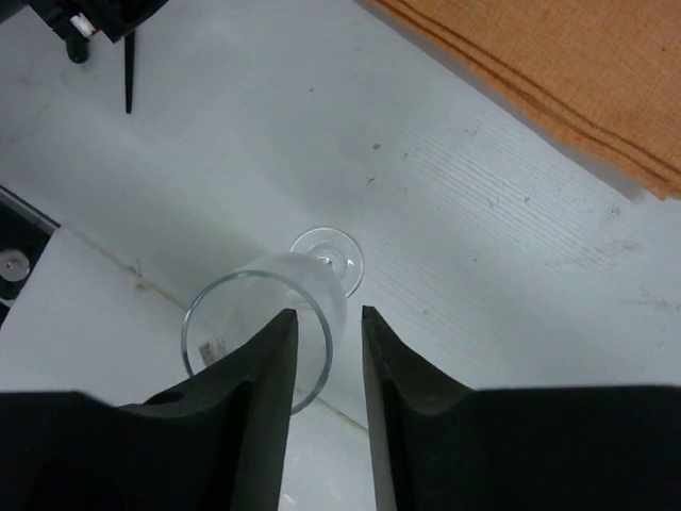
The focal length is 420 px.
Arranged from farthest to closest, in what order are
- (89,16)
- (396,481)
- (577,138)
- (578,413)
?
(577,138)
(89,16)
(396,481)
(578,413)

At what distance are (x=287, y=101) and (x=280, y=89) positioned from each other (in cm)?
1.1

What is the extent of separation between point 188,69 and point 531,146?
0.285 m

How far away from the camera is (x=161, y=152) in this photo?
0.352 meters

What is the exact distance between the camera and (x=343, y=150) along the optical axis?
343mm

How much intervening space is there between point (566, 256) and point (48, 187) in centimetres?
44.3

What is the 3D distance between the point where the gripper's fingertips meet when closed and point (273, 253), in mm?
215

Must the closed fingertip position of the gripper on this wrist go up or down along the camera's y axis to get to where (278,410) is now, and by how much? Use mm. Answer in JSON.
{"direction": "down", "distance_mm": 17}

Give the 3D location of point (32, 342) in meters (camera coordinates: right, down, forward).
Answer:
(-0.277, 0.075, 0.372)

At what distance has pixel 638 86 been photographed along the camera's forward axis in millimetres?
308

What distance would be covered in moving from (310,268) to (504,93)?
0.205 metres

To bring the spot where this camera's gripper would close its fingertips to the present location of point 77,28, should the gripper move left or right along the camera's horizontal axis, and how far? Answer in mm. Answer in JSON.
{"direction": "left", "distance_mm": 117}

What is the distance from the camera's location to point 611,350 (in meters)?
0.349

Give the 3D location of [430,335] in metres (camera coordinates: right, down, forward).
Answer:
(0.074, 0.065, 0.356)

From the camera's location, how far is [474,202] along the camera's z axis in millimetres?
342

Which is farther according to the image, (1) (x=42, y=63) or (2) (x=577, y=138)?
(1) (x=42, y=63)

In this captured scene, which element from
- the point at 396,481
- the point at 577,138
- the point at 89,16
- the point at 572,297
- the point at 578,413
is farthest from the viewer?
the point at 572,297

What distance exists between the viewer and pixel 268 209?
35.2cm

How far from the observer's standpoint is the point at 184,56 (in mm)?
342

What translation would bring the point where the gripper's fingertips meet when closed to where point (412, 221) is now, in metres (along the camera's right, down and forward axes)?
(0.063, -0.049, 0.198)

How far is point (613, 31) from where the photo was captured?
308 mm

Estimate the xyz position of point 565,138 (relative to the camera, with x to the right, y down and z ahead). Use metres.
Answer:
(0.172, -0.092, 0.321)

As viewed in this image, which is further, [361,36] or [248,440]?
[361,36]

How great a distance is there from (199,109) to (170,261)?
5.13 inches

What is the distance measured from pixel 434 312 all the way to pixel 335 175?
0.141 meters

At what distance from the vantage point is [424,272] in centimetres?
35.0

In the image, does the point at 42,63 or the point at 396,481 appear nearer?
the point at 396,481
